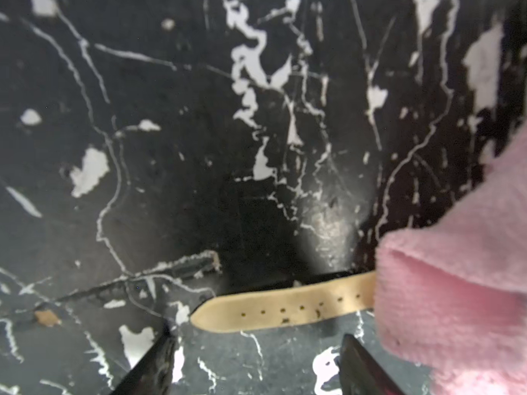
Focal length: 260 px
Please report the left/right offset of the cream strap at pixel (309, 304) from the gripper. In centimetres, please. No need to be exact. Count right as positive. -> 2
